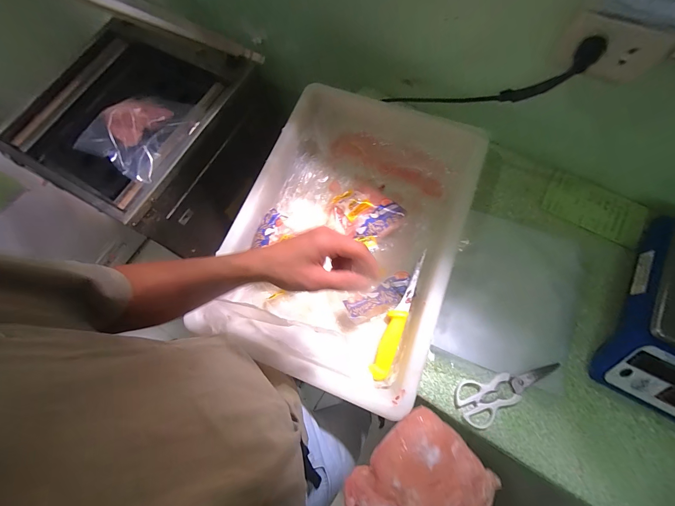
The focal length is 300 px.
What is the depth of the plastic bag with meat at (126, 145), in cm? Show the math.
Edge pixels: (176, 101), (133, 181)
Real size parallel to the image plane ≈ 21.8 cm
Apparent size = √((176 - 133)² + (181 - 101)²) = 91 px
Depth = focal length × real size / apparent size = 300 × 21.8 / 91 = 71.9 cm
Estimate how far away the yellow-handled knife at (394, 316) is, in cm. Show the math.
Edge pixels: (423, 253), (379, 382)
Real size parallel to the image plane ≈ 26.0 cm
Apparent size = √((423 - 379)² + (382 - 253)²) = 136 px
Depth = focal length × real size / apparent size = 300 × 26.0 / 136 = 57.4 cm
